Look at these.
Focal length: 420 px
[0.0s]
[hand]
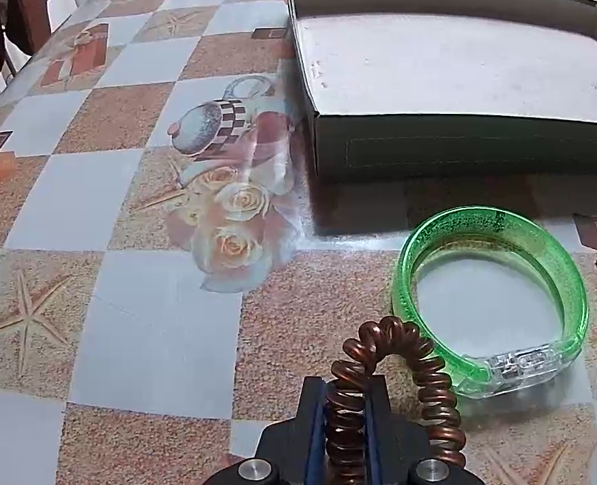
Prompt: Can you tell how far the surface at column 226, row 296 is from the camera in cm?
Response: Somewhere near 15.2 centimetres.

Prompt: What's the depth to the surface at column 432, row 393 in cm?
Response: 10.9 centimetres from the camera.

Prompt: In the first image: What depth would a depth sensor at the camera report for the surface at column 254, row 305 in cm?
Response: Approximately 14.9 centimetres.

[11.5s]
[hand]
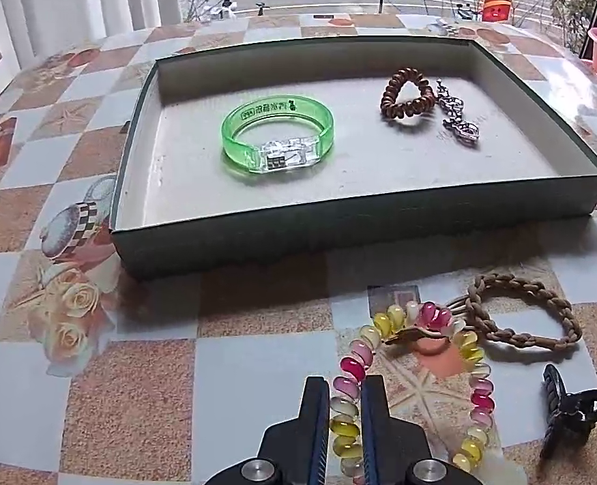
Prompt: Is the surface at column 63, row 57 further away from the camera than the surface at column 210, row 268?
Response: yes

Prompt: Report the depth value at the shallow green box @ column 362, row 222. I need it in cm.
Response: It's roughly 20.4 centimetres from the lens.

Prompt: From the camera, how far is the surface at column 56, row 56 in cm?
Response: Its depth is about 45.7 centimetres.

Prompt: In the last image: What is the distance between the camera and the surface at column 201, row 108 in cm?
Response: The camera is 31.8 centimetres from the surface at column 201, row 108.

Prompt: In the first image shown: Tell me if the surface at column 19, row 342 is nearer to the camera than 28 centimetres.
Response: yes

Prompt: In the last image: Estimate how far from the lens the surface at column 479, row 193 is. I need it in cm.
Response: Somewhere near 20.1 centimetres.

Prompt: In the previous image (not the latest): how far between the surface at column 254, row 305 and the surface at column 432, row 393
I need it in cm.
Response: Around 7.0 centimetres, point to point.

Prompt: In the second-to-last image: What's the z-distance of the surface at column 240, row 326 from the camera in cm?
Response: The surface at column 240, row 326 sits about 14.4 centimetres away.

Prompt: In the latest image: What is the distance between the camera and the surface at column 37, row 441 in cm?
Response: Looks like 15.0 centimetres.

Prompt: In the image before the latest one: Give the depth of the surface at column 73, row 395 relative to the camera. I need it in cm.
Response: The depth is 12.9 centimetres.

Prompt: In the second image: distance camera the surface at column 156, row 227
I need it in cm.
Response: Roughly 18.3 centimetres from the viewpoint.

